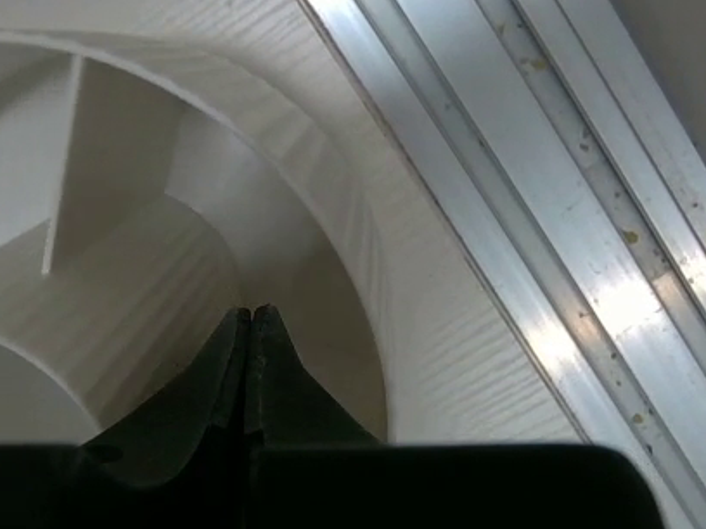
Query: Report the depth value at the surface at <686, 21>.
Result: 20.9 cm
Query: Which one is more distant from the lens: the surface at <141, 261> or the surface at <551, 83>?
Result: The surface at <551, 83>
Query: From this vantage point, how far off is the surface at <134, 310>?
Result: 13.2 cm
